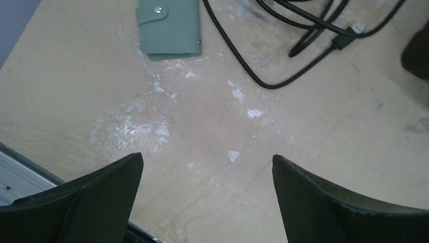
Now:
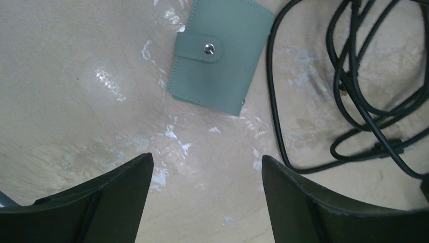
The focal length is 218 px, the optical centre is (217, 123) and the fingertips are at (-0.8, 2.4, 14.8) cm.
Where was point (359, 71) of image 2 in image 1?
out of view
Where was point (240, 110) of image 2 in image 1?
[201, 49]
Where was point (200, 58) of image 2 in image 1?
[154, 19]
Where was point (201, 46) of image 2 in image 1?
[151, 10]
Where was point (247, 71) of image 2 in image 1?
[191, 14]
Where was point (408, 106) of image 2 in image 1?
out of view
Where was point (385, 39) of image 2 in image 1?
out of view
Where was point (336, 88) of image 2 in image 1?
[261, 2]
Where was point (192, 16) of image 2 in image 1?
out of view
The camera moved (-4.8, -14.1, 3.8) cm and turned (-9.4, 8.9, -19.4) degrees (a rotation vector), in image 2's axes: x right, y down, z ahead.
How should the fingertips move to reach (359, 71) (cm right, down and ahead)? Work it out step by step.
Same point in image 1: out of view, so can't triangulate
Estimated depth ≈ 24.1 cm
Right of the camera = (x - centre x) * depth / focal length = (359 - 217) * 24.1 / 218 = 15.7 cm
Down from the camera = (y - centre y) * depth / focal length = (71 - 123) * 24.1 / 218 = -5.7 cm
Offset = (right, down, depth) - fingertips = (15.7, -5.7, 24.1) - (-0.8, 2.4, 14.8) = (16.5, -8.1, 9.3) cm
If I closed now, would that point be between the fingertips? no
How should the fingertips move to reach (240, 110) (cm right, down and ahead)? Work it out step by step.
Same point in image 1: (201, 49)
Lens distortion: small
Corrected for the turn = (201, 49) rotated by (9.4, -8.9, 19.4) degrees = (199, -2)
Shift in y = -2 - 110 = -112 px
Pixels from centre = -2 - 123 = -125 px
Depth = (focal length * move down - pixels from centre * move ahead) / shift = (218 * (-14.1) - (-125) * 3.8) / (-112) = (-3073.8 - (-475)) / (-112) = -2598.8 / (-112) = 23.2 cm
Right of the camera = (x - centre x) * depth / focal length = (240 - 217) * 23.2 / 218 = 2.4 cm
Down from the camera = (y - centre y) * depth / focal length = (110 - 123) * 23.2 / 218 = -1.4 cm
Offset = (right, down, depth) - fingertips = (2.4, -1.4, 23.2) - (-0.8, 2.4, 14.8) = (3.2, -3.8, 8.4) cm
If I closed now, would that point be between the fingertips? no
